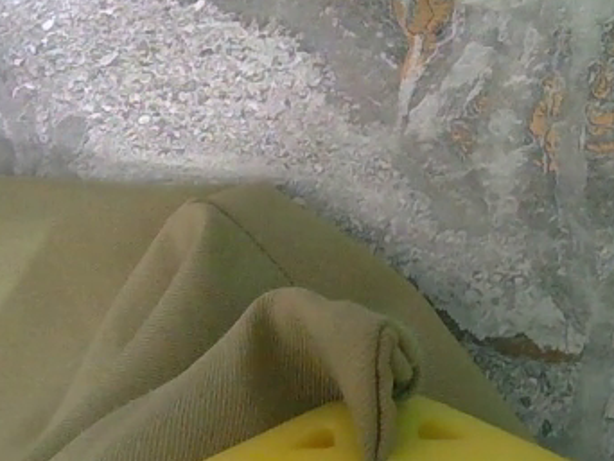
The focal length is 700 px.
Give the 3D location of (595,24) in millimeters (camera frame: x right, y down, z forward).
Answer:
(63, -45, 144)

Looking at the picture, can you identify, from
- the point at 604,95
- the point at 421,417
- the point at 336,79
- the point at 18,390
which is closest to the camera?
the point at 421,417

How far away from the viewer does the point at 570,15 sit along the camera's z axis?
0.15 meters

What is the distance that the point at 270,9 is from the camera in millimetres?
172

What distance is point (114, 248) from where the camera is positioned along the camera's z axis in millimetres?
177

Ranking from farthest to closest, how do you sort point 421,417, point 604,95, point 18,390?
point 18,390, point 604,95, point 421,417

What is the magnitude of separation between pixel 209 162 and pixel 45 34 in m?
0.06

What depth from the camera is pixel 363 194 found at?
0.535 ft

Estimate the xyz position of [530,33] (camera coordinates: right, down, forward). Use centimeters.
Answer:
(5.0, -4.4, 14.9)

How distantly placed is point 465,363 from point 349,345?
0.209 ft

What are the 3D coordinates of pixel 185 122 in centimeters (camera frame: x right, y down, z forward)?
(-3.1, -2.8, 18.0)

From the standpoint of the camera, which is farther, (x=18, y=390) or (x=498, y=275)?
(x=18, y=390)

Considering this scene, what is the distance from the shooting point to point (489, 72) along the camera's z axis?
153 mm

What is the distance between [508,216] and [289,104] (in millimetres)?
59

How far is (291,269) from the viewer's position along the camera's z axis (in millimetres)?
151

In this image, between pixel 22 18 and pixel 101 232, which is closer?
pixel 101 232

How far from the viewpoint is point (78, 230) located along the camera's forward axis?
0.18 m

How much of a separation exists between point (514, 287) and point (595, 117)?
0.04m

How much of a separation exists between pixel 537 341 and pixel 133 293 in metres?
0.09

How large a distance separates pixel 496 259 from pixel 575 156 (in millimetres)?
28

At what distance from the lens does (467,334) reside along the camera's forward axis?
15.5 centimetres

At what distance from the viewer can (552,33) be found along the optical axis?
148mm
